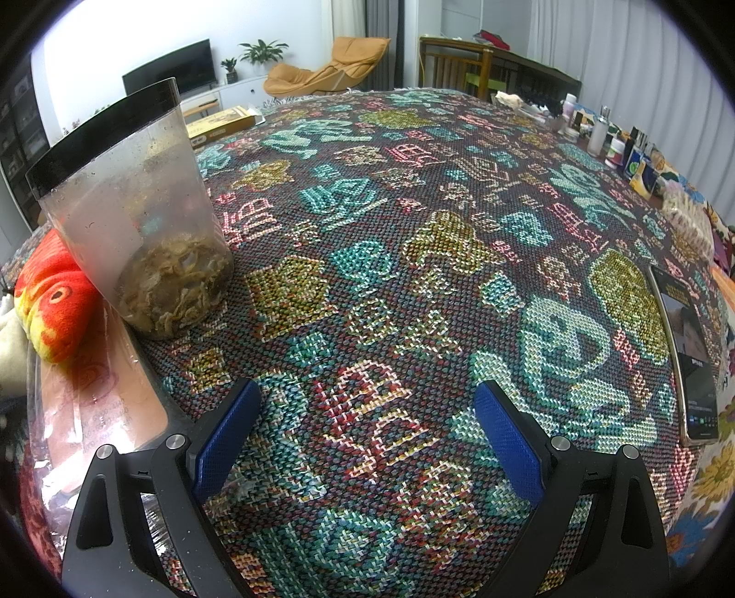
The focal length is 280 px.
Operator: What's the range from the camera to the surface at 328,79, in centimeters? Digits only.
Robot: 145.0
Operator: distance from camera to the surface at 285,65, in centimeters? Digits only.
Robot: 162.7
Operator: The surface at 455,418 is less than 5 cm from camera, true?
Robot: No
Operator: Can you see whether the surface at 314,123 or the surface at 502,499 is farther from the camera?
Robot: surface at 314,123
Operator: Estimate how far from the lens the surface at 472,83 is. Report lengths in centimeters. Digits only.
Robot: 171.1
Operator: The surface at 528,262 — depth, in centimeters? Digits only.
Robot: 17.9
